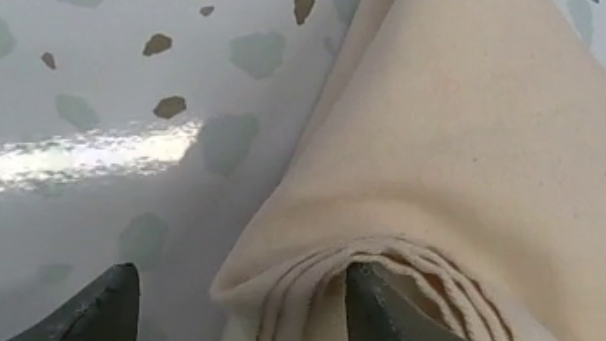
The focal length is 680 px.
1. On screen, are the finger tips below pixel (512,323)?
no
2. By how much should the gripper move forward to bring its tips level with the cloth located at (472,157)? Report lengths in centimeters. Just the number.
5.2
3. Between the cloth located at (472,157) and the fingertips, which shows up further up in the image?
the cloth located at (472,157)
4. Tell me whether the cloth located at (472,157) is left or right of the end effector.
right
